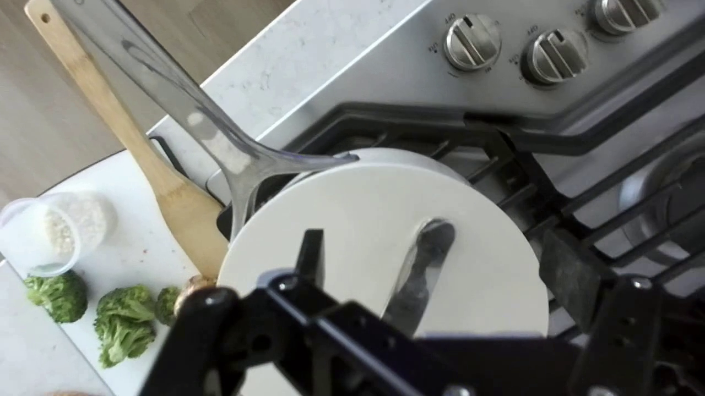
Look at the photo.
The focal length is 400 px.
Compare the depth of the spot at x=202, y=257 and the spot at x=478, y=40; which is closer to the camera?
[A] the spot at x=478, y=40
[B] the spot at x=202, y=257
A
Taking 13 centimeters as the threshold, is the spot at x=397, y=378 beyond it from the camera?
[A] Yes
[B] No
B
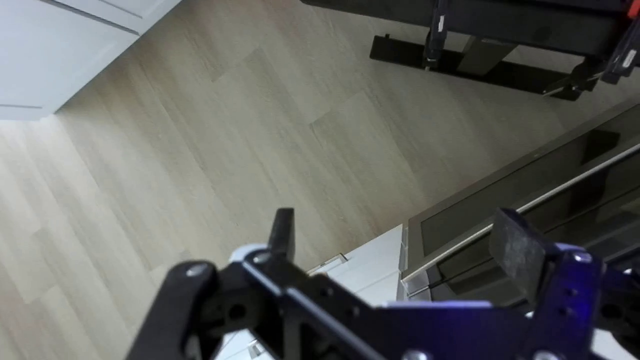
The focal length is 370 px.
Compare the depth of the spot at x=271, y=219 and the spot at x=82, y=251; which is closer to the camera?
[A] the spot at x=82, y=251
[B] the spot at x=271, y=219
B
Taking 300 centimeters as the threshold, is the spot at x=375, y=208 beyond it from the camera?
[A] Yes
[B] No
B
